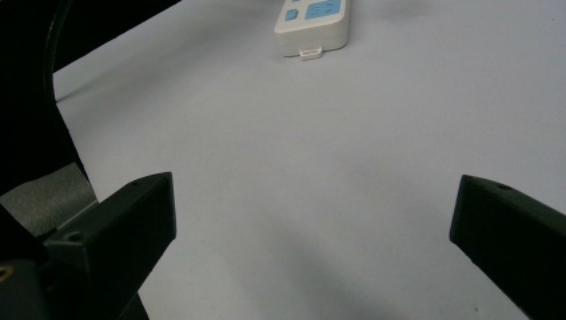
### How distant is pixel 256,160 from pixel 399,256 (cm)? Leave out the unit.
11.9

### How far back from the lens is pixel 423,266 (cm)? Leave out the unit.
14.3

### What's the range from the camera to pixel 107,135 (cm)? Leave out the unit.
31.0

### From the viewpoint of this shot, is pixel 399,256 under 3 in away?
no

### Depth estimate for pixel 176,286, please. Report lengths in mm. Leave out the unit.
176

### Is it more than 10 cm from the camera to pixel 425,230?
yes

